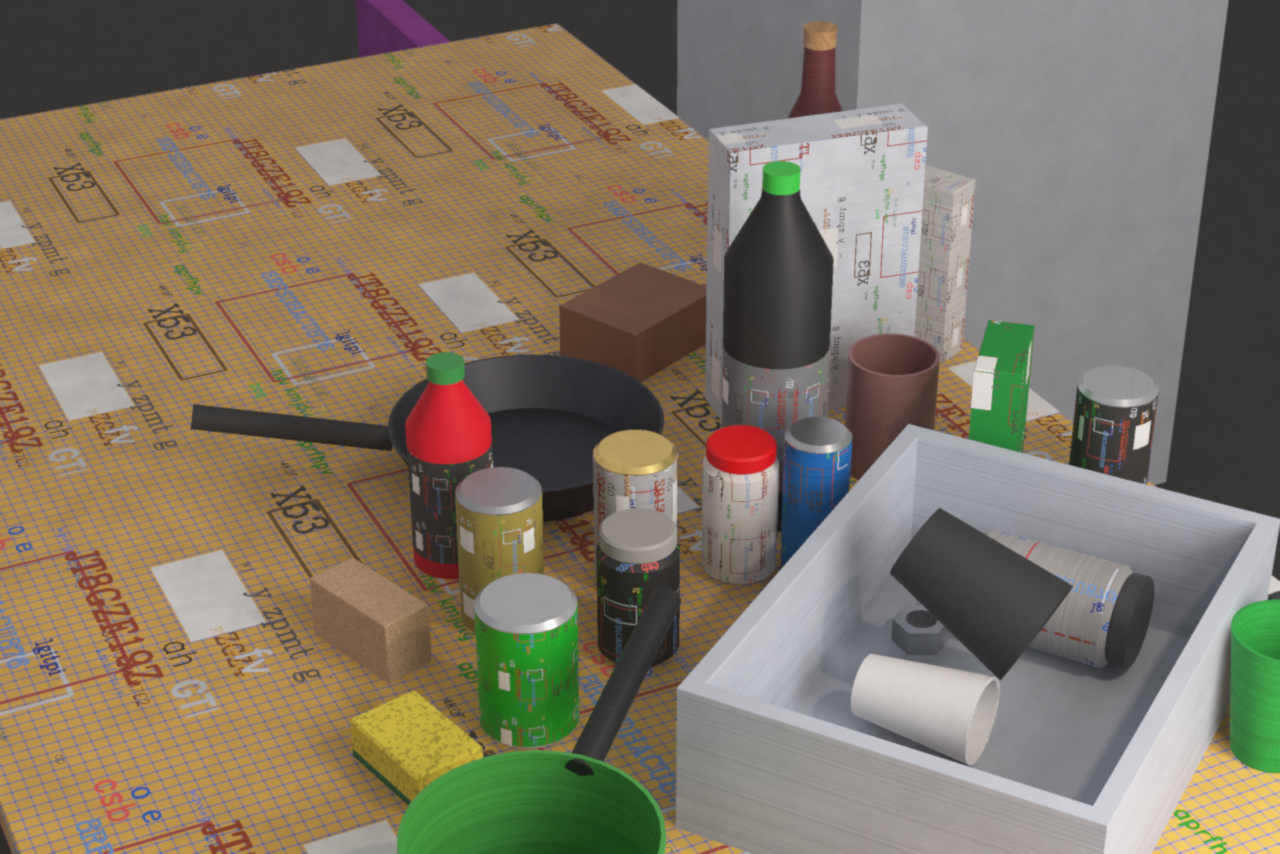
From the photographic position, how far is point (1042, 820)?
1.466 metres

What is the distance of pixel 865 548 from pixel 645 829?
37.1 centimetres

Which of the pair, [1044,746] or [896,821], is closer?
[896,821]

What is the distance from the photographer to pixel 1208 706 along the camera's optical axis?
65.53 inches

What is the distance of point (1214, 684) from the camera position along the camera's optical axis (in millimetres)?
1665

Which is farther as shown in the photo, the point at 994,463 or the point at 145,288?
the point at 145,288

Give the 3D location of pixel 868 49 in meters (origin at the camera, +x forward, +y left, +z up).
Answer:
(3.028, -0.296, 0.489)

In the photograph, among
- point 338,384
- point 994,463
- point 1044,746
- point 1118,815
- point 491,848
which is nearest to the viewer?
point 1118,815

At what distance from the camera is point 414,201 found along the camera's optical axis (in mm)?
2526

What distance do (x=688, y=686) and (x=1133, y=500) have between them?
0.424 meters

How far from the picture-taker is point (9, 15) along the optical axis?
5484 millimetres

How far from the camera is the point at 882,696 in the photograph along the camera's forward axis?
1677 millimetres

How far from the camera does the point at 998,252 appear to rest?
129.39 inches

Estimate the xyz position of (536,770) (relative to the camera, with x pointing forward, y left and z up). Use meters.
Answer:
(1.554, 0.069, -0.228)

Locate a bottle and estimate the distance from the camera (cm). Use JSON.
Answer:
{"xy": [776, 314], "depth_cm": 185.2}

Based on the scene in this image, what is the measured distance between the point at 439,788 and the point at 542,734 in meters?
0.179

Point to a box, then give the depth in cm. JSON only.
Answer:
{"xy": [371, 620], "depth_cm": 175.6}

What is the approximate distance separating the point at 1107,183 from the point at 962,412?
4.234 ft

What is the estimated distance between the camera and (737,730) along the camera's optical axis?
1.558 metres
